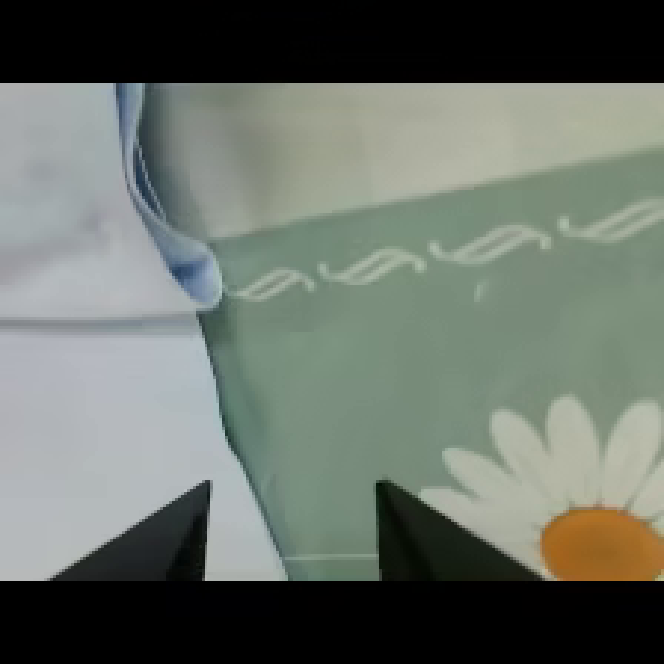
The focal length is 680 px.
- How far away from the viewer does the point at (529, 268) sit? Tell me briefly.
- 206 millimetres.
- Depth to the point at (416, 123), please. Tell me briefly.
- Close to 196 millimetres.
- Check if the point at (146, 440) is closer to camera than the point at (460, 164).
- no
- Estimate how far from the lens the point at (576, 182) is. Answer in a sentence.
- The depth is 190 millimetres.
